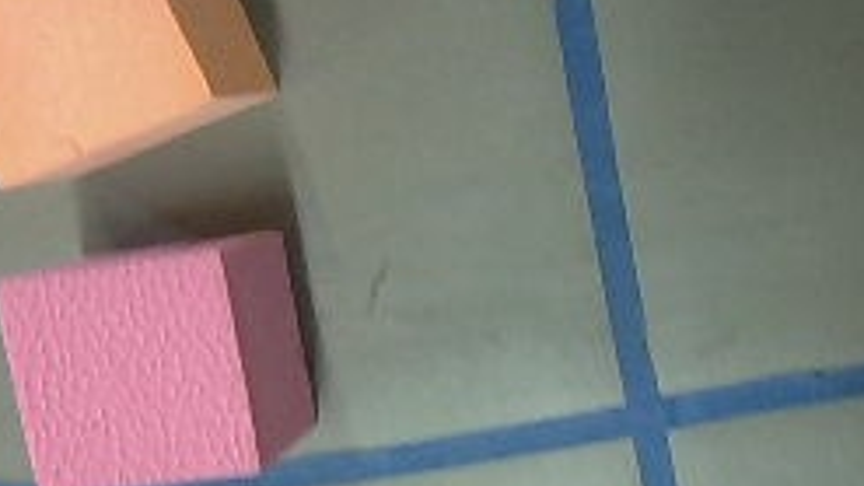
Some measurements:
Which side edge, left or right, would the pinkish-red block at [155, 358] leave the frame through if it took the longest horizontal path out?
right
Is it false that the orange block at [85, 19] sits left of the photo's centre?
no
To centre the orange block at [85, 19] in the frame, would a right or left pan of the camera help?
left
